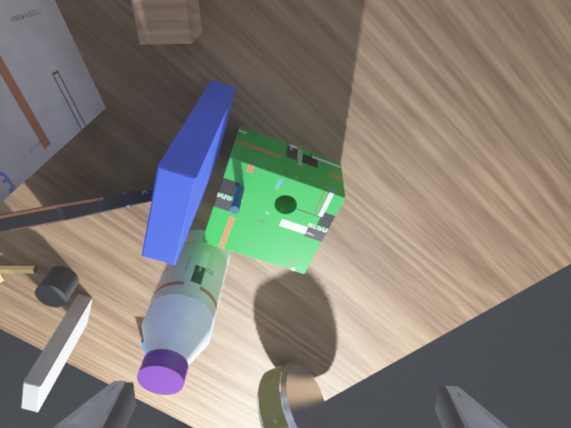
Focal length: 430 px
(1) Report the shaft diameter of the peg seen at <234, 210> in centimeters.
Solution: 0.6
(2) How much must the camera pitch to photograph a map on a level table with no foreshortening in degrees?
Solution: 34
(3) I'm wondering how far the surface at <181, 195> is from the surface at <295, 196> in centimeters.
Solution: 10.4
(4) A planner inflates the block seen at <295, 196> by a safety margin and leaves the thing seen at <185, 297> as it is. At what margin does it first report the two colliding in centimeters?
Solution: 2.8
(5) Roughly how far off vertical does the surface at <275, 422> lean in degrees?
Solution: 46
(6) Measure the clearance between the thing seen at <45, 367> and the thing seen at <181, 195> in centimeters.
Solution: 20.1
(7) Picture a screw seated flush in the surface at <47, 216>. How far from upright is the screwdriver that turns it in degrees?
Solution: 27
